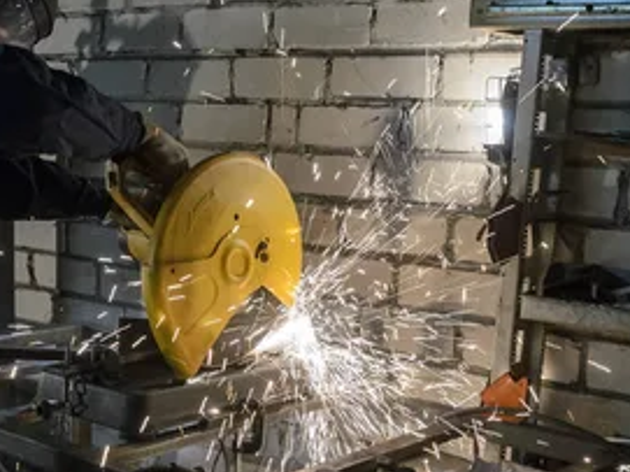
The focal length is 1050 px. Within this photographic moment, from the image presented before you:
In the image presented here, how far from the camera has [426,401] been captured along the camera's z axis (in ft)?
8.18

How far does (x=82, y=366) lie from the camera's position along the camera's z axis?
1.87 meters

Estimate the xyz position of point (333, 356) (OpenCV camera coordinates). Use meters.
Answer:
(0.04, 0.29, 2.51)

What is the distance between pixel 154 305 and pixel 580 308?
81 centimetres

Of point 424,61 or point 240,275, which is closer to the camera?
point 240,275

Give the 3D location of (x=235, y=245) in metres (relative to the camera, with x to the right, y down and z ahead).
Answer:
(-0.16, 0.02, 2.05)

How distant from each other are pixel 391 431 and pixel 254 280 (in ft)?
2.12

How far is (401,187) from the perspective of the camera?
2.53 metres

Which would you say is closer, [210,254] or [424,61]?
[210,254]

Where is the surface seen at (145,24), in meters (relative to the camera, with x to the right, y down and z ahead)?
(-0.49, -0.60, 3.00)

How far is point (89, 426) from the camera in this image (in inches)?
79.5

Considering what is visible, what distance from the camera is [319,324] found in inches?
102

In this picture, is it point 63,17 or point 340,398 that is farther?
point 63,17

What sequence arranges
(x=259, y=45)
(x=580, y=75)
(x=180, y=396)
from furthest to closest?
(x=259, y=45) > (x=580, y=75) > (x=180, y=396)

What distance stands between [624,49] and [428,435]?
881 mm

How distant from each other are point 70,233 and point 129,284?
1.00 feet

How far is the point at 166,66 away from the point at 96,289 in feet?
2.37

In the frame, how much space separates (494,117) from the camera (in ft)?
7.75

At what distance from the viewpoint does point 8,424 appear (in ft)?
6.36

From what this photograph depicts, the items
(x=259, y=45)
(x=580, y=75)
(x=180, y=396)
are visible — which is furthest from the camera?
(x=259, y=45)

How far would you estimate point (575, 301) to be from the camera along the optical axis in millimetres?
2081

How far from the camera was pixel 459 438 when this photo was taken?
2251 mm

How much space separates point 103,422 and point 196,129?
4.05 feet
